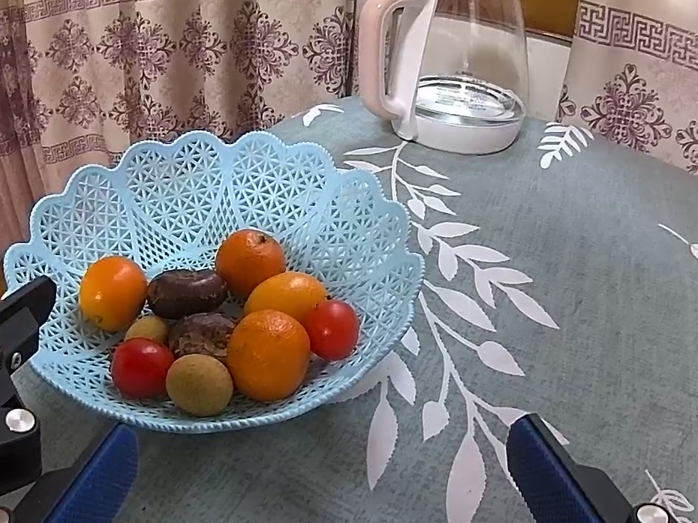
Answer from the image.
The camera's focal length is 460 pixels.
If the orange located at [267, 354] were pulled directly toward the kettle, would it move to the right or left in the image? right
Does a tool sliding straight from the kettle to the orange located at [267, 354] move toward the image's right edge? no
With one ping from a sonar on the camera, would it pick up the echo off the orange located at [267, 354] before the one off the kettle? yes
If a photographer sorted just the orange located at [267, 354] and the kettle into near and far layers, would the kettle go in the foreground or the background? the background
